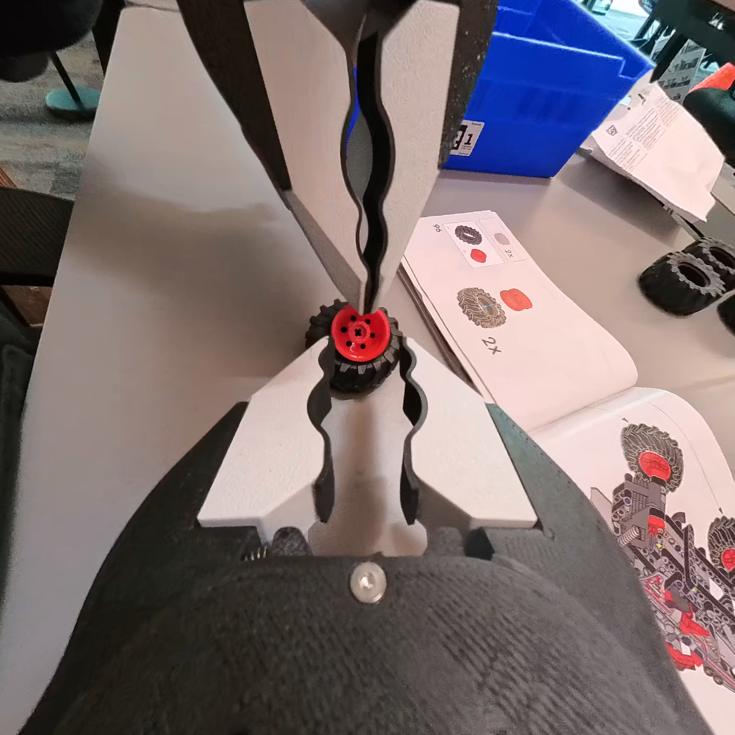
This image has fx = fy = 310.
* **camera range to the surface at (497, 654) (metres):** 0.042
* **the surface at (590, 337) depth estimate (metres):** 0.227
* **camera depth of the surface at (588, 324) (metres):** 0.235
